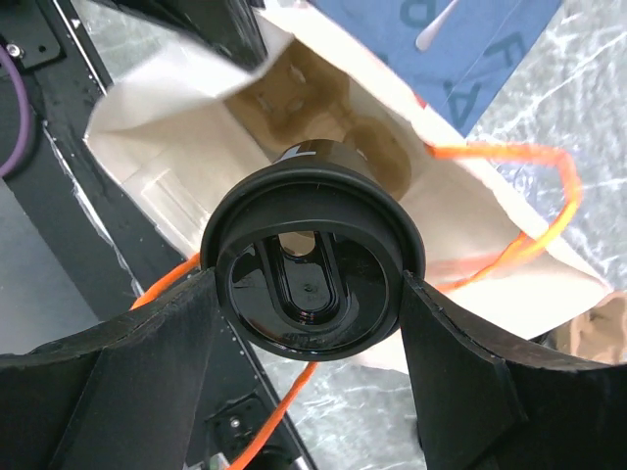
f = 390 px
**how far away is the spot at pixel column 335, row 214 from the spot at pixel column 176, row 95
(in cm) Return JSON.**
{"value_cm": 8.9}

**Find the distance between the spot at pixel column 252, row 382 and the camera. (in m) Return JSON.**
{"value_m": 0.462}

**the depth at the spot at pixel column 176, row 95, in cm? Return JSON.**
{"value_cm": 15.9}

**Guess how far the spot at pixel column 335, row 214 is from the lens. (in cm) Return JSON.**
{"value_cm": 12.7}

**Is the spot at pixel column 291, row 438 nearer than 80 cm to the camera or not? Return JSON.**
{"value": true}

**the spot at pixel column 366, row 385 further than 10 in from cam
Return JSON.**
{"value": true}

